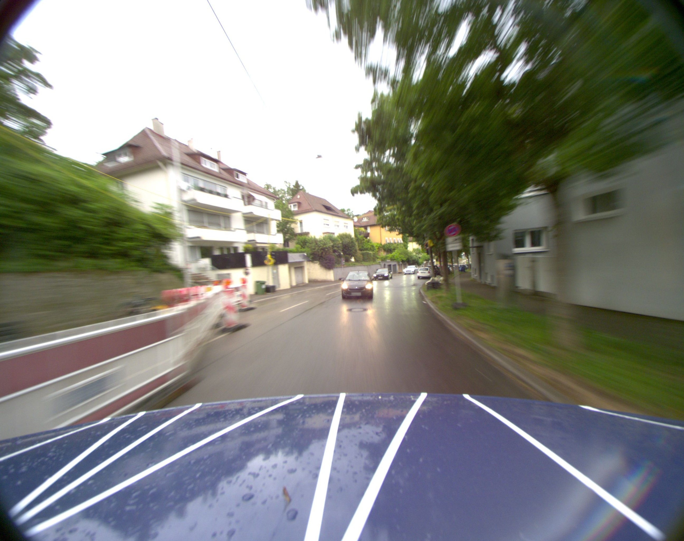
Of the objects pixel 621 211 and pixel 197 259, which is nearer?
pixel 621 211

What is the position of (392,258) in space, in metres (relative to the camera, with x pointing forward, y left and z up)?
(54.32, -11.14, 3.30)

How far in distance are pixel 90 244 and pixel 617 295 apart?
54.1ft

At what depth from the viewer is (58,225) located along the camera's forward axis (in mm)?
7952

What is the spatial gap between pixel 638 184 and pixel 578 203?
1623 mm

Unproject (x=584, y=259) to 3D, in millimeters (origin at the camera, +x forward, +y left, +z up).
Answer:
(6983, -7002, 397)

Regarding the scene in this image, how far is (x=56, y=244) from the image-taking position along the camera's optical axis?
8.12 metres

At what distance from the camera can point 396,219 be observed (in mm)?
16445

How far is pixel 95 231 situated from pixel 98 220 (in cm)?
44

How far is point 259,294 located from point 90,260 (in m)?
9.20

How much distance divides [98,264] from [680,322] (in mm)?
16796

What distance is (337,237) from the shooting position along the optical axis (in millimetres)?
35839

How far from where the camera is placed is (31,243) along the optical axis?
24.1 ft

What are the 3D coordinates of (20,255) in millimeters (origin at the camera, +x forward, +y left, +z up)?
(7217, 9707, 545)

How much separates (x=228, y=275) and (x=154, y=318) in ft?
33.5

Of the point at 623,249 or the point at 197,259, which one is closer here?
the point at 623,249

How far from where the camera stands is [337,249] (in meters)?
33.3

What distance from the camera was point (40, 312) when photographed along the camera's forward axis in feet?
23.8

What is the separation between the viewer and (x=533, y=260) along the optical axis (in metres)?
10.6

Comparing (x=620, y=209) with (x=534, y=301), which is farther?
(x=534, y=301)

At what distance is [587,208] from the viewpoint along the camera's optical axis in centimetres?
698

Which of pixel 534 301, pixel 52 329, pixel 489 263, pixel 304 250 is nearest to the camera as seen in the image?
pixel 52 329

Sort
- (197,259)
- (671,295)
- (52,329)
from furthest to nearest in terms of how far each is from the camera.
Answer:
(197,259) > (52,329) > (671,295)
